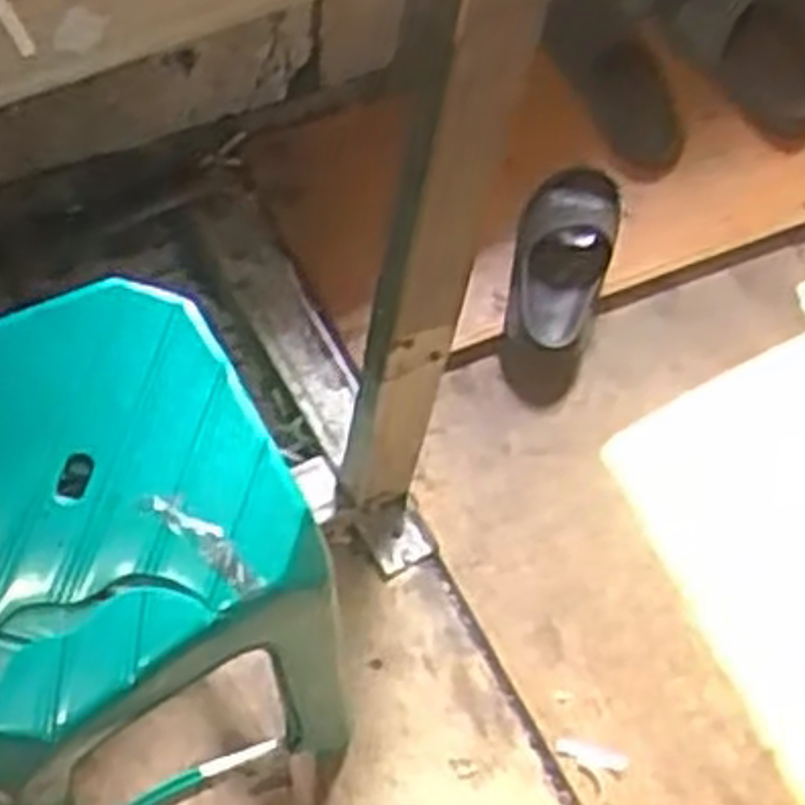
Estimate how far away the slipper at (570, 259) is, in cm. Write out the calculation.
Edge pixels: (584, 166), (538, 350)
Real size across the line of sight ~ 21.3 cm
Apparent size = sqrt((584 - 538)**2 + (350 - 166)**2) = 190 px
Focal length ~ 1320 px
Depth = focal length * real size / apparent size = 1320 * 21.3 / 190 = 148.0 cm
